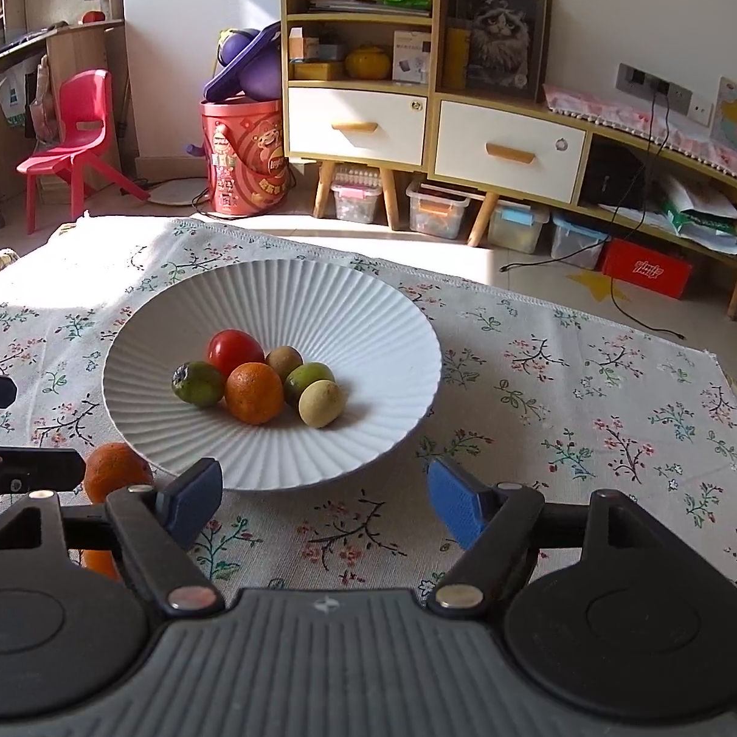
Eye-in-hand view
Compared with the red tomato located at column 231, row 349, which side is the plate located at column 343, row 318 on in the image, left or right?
Right.
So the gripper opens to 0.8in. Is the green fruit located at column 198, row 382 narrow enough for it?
No.
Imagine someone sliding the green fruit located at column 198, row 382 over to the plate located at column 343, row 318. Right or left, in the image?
Right.
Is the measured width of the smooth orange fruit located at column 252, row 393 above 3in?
No.
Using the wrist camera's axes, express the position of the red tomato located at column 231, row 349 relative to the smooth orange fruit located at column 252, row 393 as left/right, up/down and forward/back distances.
Left 0.7in, up 1.0in and forward 1.2in.
